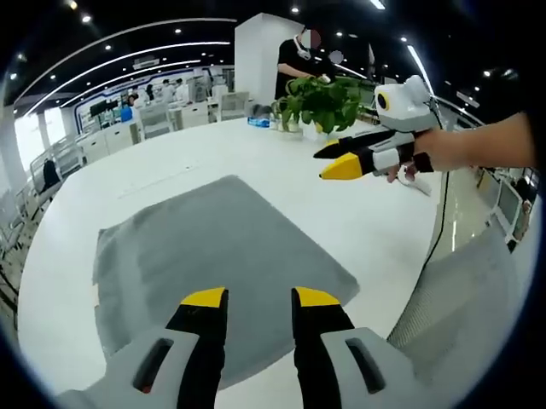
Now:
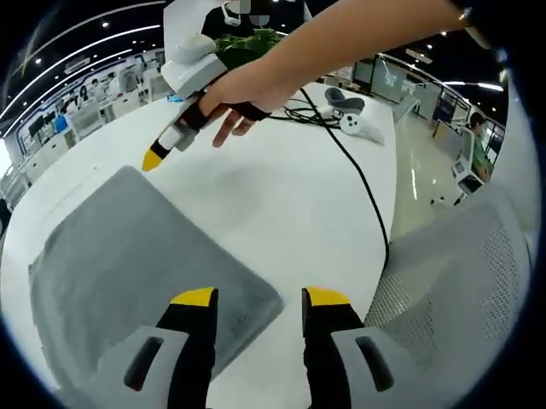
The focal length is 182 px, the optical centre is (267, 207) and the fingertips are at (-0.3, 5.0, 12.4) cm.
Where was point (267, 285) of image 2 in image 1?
[349, 275]
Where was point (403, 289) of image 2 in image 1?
[430, 305]
